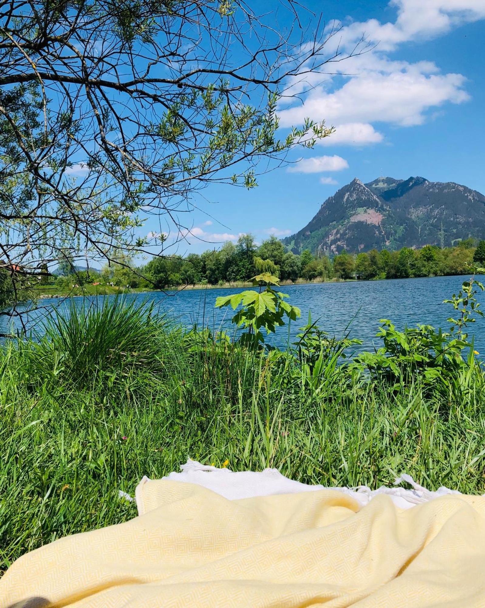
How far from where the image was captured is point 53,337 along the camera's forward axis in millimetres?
4250

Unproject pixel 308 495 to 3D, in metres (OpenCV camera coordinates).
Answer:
(0.28, 0.80, 1.84)

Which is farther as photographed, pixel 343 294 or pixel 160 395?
pixel 343 294

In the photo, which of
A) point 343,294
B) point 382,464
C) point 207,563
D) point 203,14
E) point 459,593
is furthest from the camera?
point 343,294

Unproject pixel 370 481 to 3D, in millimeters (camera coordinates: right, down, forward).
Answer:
(698, 961, 2367)

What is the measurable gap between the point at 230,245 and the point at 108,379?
184cm

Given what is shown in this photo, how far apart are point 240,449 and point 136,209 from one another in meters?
2.22

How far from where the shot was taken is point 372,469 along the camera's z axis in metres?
2.41

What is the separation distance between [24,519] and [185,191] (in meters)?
2.66

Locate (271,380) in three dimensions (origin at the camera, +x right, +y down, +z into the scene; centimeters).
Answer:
(24, 65, 368)

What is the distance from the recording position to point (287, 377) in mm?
3904

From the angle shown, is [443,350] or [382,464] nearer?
[382,464]

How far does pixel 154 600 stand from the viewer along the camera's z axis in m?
1.20

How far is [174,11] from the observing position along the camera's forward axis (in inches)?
129

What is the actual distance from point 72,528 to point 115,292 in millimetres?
3217

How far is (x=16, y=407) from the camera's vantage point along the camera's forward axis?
3078mm

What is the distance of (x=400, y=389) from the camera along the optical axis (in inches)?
153

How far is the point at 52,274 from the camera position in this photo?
387cm

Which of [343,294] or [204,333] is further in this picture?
[343,294]

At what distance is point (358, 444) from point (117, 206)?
275 centimetres

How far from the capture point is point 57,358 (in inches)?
150

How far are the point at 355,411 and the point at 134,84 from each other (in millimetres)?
3128

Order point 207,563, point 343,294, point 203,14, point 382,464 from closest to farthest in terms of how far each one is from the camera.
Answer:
1. point 207,563
2. point 382,464
3. point 203,14
4. point 343,294
